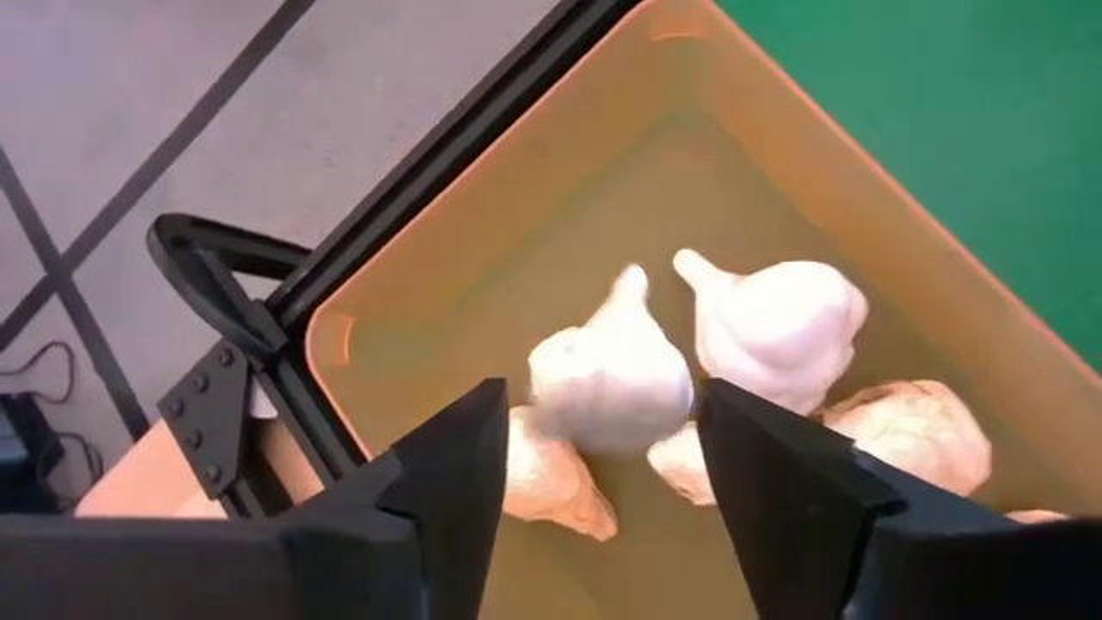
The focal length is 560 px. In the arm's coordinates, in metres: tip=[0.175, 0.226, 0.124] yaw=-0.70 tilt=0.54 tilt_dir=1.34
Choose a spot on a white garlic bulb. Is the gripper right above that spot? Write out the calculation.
White garlic bulb: at (675, 455)
Going straight down, the gripper lands at: (650, 402)
Error right in the picture ≈ 0.007 m
Error up in the picture ≈ -0.019 m
Picture right, in the arm's axes = (cos(yaw), sin(yaw)) = (cos(-0.70), sin(-0.70)) = (0.765, -0.644)
Picture up, in the arm's axes = (-sin(yaw), cos(yaw)) = (0.644, 0.765)
Move = error right · picture right + error up · picture up = 0.007 · (0.765, -0.644) + (-0.019) · (0.644, 0.765) = (-0.007, -0.019) m
New position = tip + move = (0.175, 0.226) + (-0.007, -0.019) = (0.168, 0.207) m
Distance to move = √((-0.007)² + (-0.019)²) = 0.02025 m
Lined up (within 0.02 m)? 0.02025 ≥ 0.02, so no
